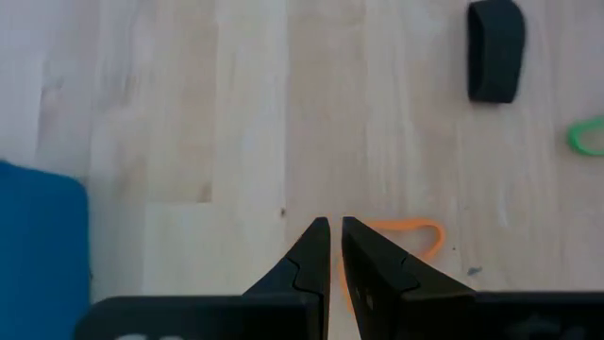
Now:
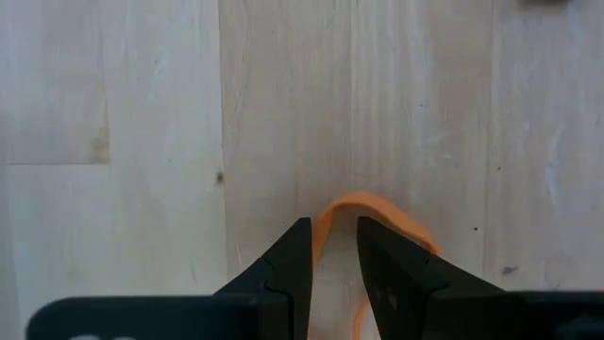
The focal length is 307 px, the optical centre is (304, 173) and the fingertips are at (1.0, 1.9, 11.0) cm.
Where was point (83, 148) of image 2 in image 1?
[196, 192]
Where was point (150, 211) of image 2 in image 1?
[236, 235]
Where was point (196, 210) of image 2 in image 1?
[267, 234]
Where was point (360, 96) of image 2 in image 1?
[373, 166]
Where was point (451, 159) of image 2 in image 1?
[433, 202]
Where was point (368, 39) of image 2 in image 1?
[377, 130]
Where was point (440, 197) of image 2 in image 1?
[428, 227]
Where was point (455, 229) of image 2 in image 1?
[440, 248]
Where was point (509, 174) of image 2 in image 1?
[473, 211]
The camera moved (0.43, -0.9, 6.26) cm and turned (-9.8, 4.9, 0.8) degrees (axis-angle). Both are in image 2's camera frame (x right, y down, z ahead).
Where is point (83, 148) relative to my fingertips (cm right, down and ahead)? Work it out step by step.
In image 1: (196, 192)
Lens distortion: small
Without the rotation = (196, 192) rotated by (9.8, -4.9, -0.8) degrees = (165, 141)
Parallax in x = 165 - 83 = 82 px
Pixels from centre = 165 - 304 = -139 px
Depth = (focal length · move right - pixels from centre · move ahead) / parallax = (307 · 0.43 - (-139) · 6.26) / 82 = (132.01 - (-870.14)) / 82 = 1002.15 / 82 = 12.2 cm
Right of the camera = (x - centre x) · depth / focal length = (83 - 304) · 12.2 / 307 = -8.8 cm
Down from the camera = (y - centre y) · depth / focal length = (148 - 173) · 12.2 / 307 = -1.0 cm
Offset = (right, down, depth) - fingertips = (-8.8, -1.0, 12.2) - (1.0, 1.9, 11.0) = (-9.8, -2.9, 1.2) cm
Would closing now pinch that exact spot? no
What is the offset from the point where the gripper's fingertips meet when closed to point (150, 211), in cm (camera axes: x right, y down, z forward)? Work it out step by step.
In image 1: (236, 235)
Lens distortion: small
Without the rotation = (236, 235) rotated by (9.8, -4.9, -0.8) degrees = (210, 184)
Parallax in x = 210 - 150 = 60 px
Pixels from centre = 210 - 304 = -94 px
Depth = (focal length · move right - pixels from centre · move ahead) / parallax = (307 · 0.43 - (-94) · 6.26) / 60 = (132.01 - (-588.44)) / 60 = 720.45 / 60 = 12.0 cm
Right of the camera = (x - centre x) · depth / focal length = (150 - 304) · 12.0 / 307 = -6.0 cm
Down from the camera = (y - centre y) · depth / focal length = (211 - 173) · 12.0 / 307 = 1.5 cm
Offset = (right, down, depth) - fingertips = (-6.0, 1.5, 12.0) - (1.0, 1.9, 11.0) = (-7.0, -0.4, 1.0) cm
Would closing now pinch that exact spot? no
